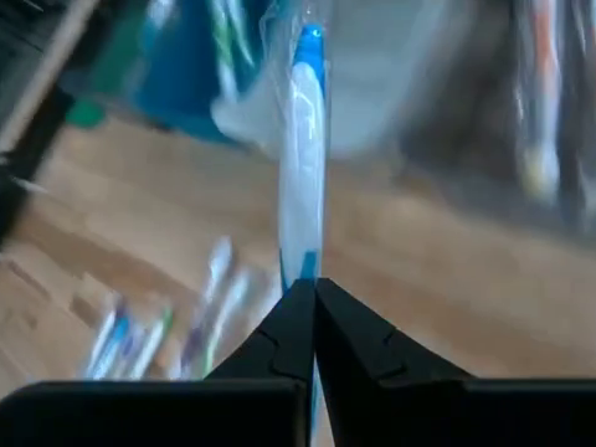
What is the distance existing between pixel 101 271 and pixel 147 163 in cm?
13.2

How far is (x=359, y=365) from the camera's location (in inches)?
2.52

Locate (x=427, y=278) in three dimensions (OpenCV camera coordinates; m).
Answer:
(0.087, 0.037, 0.274)

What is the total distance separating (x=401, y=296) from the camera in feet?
0.909

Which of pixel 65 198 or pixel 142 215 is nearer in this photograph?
pixel 142 215

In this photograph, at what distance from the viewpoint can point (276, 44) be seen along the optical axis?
1.121 ft

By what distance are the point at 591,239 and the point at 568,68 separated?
0.326ft

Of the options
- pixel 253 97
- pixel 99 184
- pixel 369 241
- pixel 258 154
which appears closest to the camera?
pixel 369 241

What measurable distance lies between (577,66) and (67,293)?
1.651 ft

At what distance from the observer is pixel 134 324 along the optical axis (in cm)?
37.7

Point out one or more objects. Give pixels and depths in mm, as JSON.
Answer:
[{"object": "wrapped blue toothbrush", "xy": [301, 174], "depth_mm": 108}]

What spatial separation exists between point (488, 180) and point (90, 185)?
45.4cm

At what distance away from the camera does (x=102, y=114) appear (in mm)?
541

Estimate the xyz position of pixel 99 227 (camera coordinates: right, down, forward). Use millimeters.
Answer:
(-233, 5, 459)

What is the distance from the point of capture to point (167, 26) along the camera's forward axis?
0.397m

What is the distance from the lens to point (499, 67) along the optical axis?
11.88 inches

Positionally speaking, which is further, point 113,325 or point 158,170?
point 158,170

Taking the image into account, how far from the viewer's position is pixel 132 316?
15.08 inches
